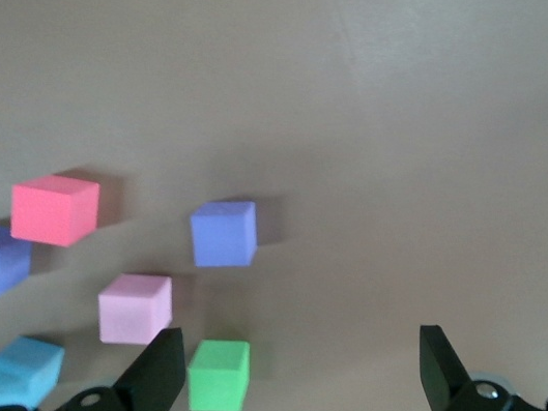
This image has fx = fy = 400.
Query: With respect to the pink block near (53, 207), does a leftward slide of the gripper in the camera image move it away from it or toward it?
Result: toward it
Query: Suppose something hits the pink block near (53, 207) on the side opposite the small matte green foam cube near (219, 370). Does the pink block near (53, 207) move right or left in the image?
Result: right
